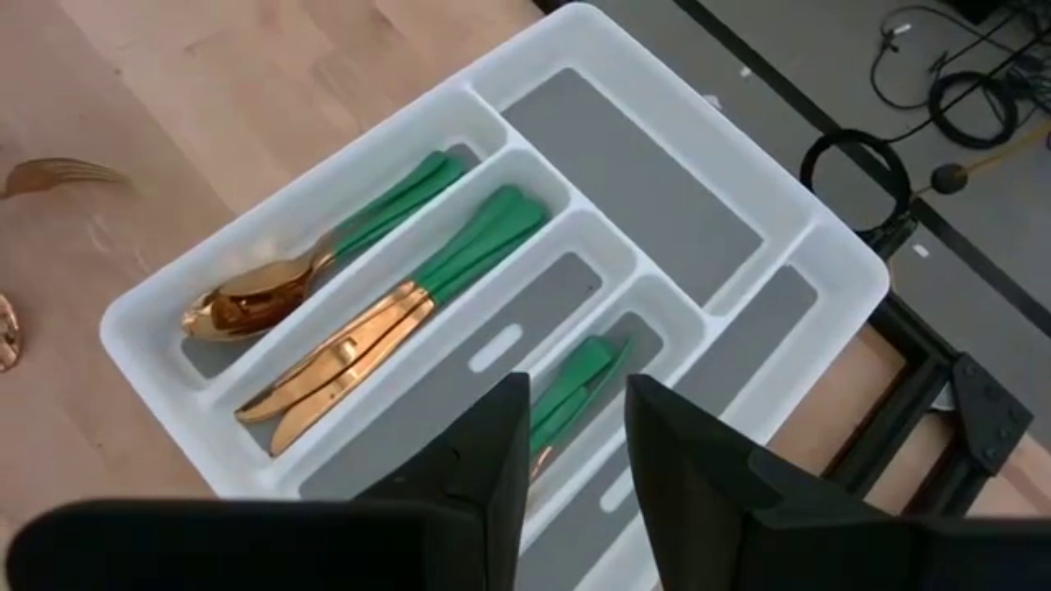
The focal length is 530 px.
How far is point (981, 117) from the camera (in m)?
1.750
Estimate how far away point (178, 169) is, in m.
0.359
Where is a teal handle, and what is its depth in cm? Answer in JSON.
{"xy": [385, 215], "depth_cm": 35.6}
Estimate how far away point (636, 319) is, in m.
0.358
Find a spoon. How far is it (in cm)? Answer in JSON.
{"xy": [238, 311], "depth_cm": 30.3}
